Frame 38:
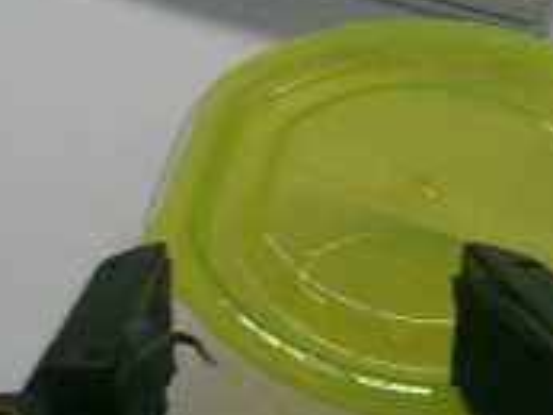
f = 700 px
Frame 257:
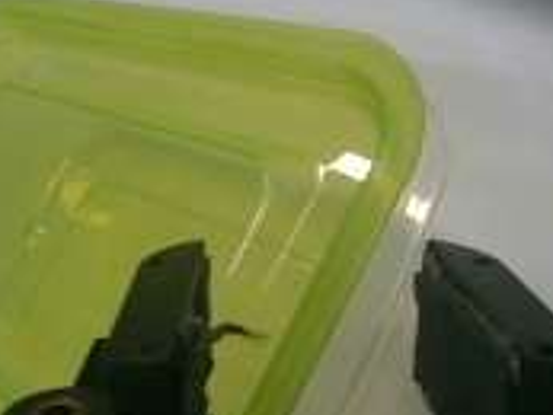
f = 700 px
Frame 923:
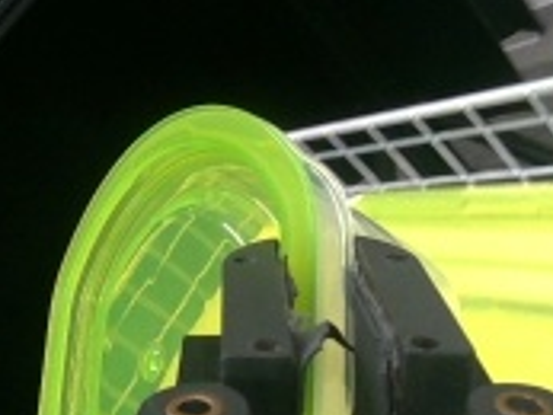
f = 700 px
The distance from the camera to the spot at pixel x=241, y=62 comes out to 141.0 cm.
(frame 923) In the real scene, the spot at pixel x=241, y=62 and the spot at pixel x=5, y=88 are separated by 46.8 cm, point to point.
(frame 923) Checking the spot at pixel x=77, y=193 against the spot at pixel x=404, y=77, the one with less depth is the spot at pixel x=77, y=193.
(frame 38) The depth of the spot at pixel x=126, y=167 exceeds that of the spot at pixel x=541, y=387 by 16.3 cm.
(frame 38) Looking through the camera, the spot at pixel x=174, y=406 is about 18.1 cm away.
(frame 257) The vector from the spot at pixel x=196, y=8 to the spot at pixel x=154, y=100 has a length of 3.5 cm.
